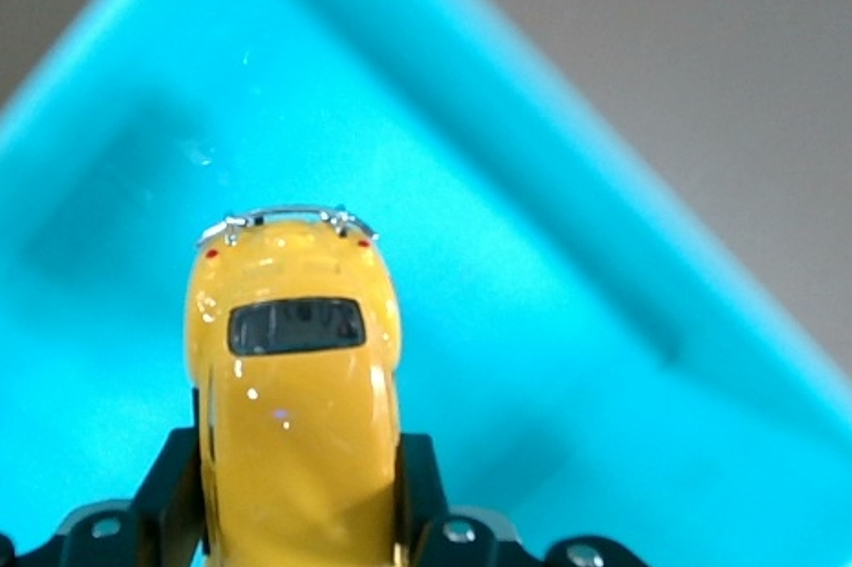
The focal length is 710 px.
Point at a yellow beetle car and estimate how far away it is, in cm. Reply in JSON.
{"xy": [293, 317], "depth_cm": 14.0}
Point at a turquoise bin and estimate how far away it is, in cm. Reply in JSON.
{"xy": [284, 48], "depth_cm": 24.0}
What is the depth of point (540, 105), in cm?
18.3
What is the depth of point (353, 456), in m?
0.138
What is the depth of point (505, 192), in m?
0.259
